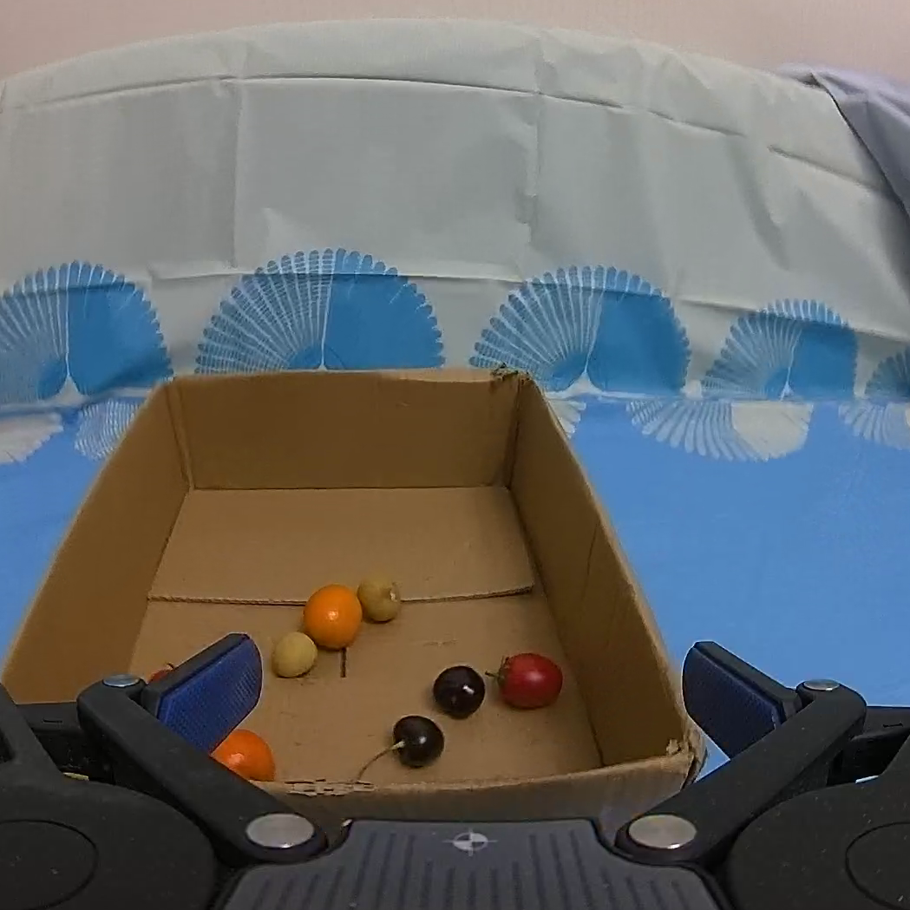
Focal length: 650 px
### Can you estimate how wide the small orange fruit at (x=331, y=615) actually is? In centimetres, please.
~3.5 cm.

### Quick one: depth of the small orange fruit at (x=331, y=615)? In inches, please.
~14.8 in.

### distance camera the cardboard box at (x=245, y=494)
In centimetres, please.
~51.0 cm.

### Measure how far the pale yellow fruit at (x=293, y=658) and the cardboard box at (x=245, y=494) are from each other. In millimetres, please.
~198 mm.

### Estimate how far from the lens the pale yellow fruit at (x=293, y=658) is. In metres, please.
~0.357 m.

